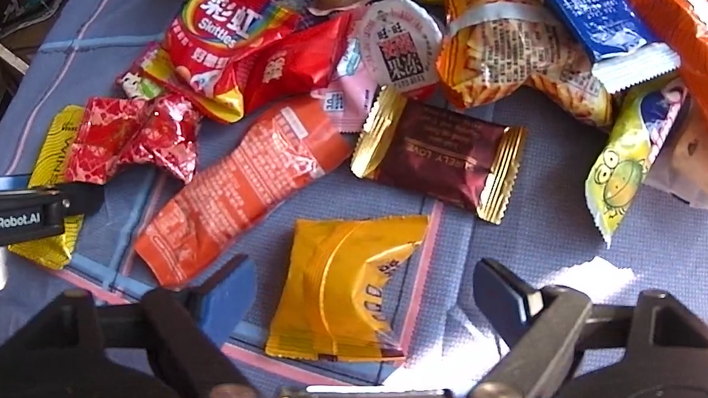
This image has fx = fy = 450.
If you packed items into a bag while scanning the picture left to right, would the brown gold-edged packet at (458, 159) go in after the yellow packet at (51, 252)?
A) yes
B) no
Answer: A) yes
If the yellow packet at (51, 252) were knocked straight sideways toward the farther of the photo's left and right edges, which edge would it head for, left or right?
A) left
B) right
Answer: B) right
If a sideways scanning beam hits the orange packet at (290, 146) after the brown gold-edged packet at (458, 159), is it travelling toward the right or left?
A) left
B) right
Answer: A) left
